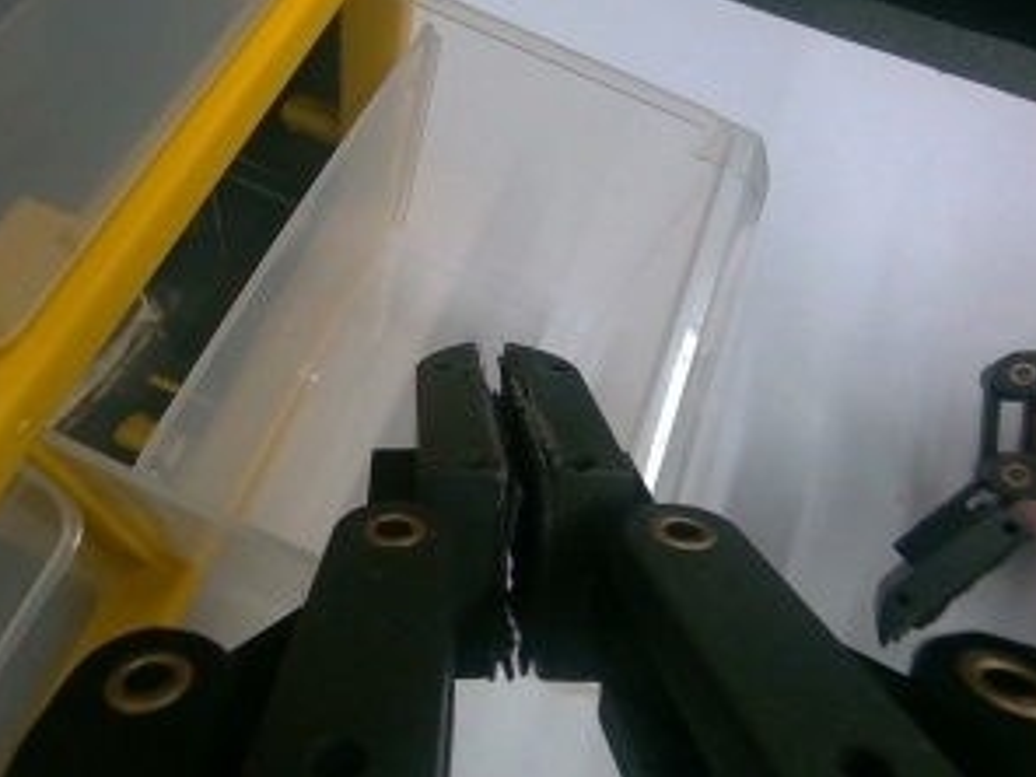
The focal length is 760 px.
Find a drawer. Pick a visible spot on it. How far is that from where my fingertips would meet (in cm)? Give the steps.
Where the fingertips would meet: at (492, 404), depth ≈ 11.2 cm
Drawer: at (530, 211), depth ≈ 20.9 cm
Ahead = object depth - fingertip depth = 20.9 - 11.2 = 9.7 cm
Right of the fingertips ≈ 2.0 cm
Down from the fingertips ≈ -4.7 cm
Straight-line distance = √(ahead² + right² + down²) = √(9.7² + 2.0² + (-4.7)²) = 11.0 cm
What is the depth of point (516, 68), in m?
0.167
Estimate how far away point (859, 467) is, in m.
0.243
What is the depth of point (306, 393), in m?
0.229
